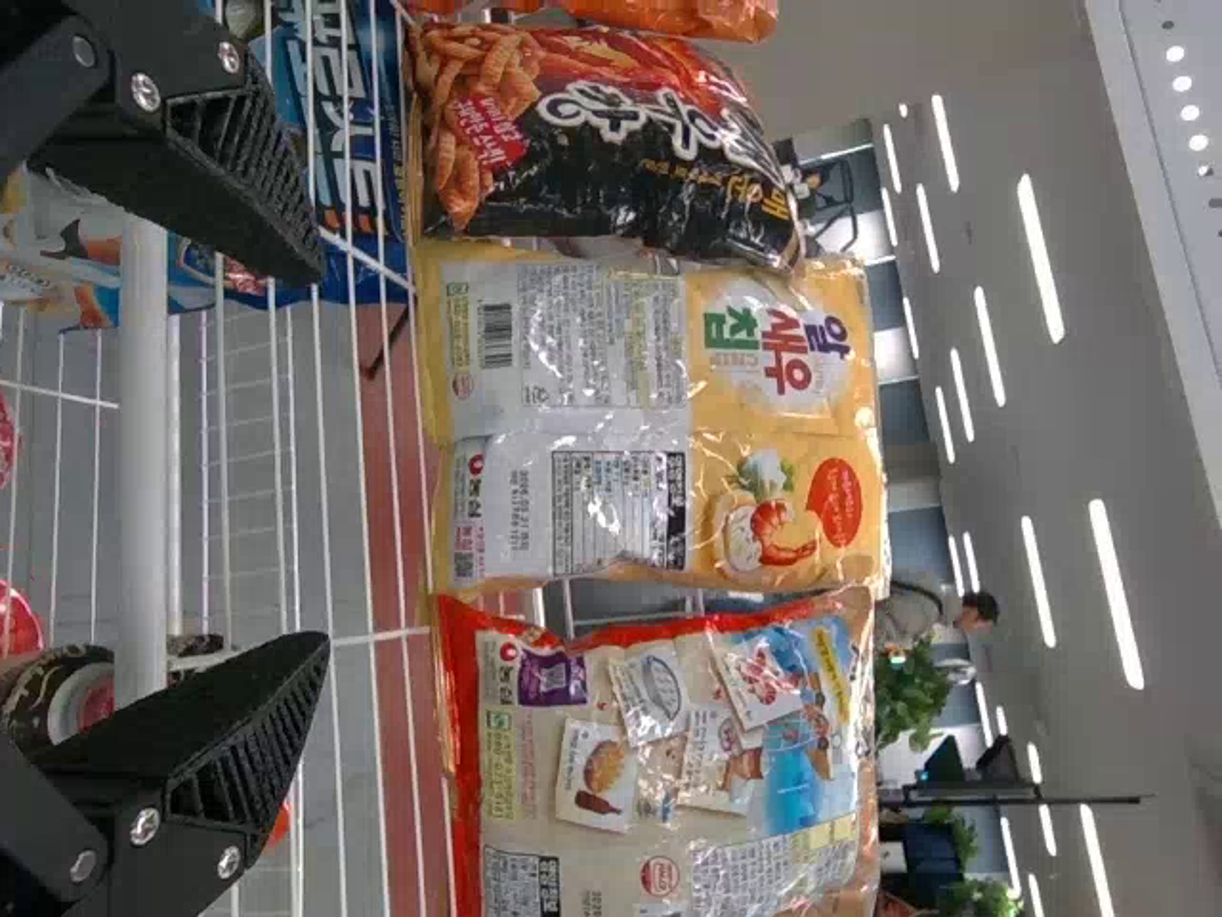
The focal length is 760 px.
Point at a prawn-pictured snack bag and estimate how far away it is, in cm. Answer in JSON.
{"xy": [715, 820], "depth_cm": 30.0}
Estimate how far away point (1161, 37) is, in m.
0.370
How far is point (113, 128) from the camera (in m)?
0.107
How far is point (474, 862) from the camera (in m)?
0.305
